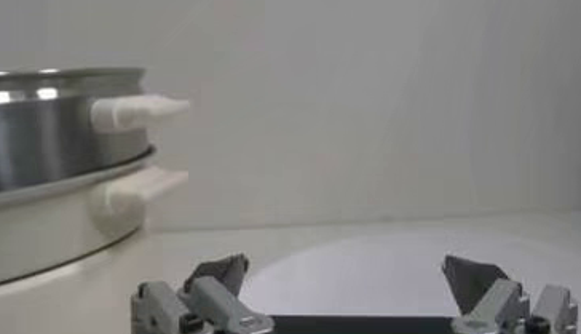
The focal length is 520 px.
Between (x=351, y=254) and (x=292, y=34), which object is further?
(x=292, y=34)

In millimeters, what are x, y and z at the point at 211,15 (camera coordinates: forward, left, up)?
(685, 103, 199)

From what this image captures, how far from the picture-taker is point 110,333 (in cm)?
40.6

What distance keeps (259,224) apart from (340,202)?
11.6 cm

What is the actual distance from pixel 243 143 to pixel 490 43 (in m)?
0.348

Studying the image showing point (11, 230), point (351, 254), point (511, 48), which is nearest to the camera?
point (11, 230)

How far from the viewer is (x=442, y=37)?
65.3 centimetres

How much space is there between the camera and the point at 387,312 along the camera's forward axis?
17.44 inches

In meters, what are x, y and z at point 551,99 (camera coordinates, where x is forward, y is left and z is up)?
(0.654, -0.339, 0.087)

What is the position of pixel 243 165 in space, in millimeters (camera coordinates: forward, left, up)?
(716, 63, 3)

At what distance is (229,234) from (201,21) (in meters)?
0.283

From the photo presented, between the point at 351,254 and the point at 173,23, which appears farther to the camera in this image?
the point at 173,23

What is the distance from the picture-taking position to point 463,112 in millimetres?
669

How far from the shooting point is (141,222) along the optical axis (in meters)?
0.451

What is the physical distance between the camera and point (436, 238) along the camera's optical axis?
566 millimetres

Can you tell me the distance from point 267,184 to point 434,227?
0.751 feet

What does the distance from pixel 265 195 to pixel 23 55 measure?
0.382 metres

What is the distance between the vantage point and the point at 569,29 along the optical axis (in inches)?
24.95

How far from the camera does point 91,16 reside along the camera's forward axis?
0.704 meters

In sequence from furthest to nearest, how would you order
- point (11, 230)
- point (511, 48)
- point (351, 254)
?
point (511, 48)
point (351, 254)
point (11, 230)

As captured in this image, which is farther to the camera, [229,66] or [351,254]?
[229,66]

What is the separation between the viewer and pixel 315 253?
52.1 centimetres

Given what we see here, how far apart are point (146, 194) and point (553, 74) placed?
20.92 inches
